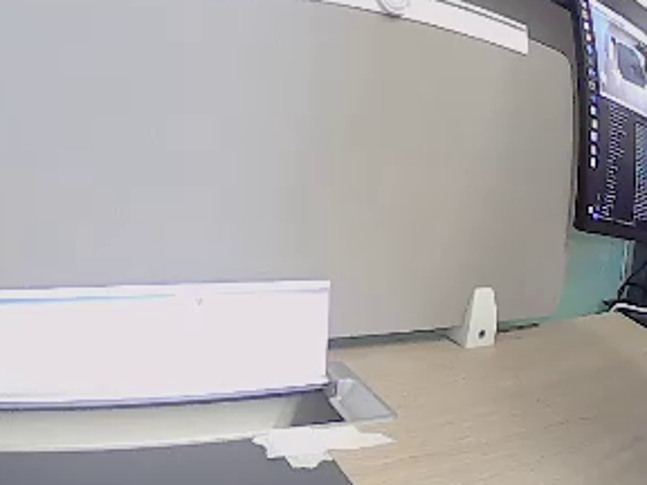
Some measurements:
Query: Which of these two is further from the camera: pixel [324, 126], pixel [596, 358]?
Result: Pixel [596, 358] is further away.
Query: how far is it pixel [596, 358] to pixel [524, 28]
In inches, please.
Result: Estimated: 14.2 inches.
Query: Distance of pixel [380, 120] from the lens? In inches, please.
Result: About 20.7 inches from the camera.
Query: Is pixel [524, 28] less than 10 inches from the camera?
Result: No
